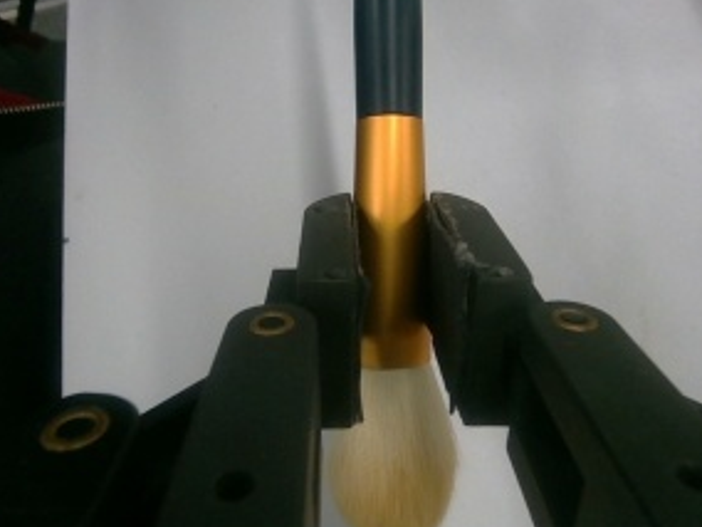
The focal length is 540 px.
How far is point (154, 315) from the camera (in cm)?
19.6
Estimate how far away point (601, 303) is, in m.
0.175
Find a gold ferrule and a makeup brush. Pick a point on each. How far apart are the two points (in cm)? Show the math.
Gold ferrule: at (391, 164), depth: about 8.7 cm
Makeup brush: at (391, 461), depth: about 9.1 cm
Offset in the image plane: about 5.0 cm
Depth offset = 9.1 - 8.7 = 0.4 cm
Straight-line distance = sqrt(offset in the image plane^2 + depth offset^2) = sqrt(5.0^2 + 0.4^2) = 5.0 cm
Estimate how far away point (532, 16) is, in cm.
22.0
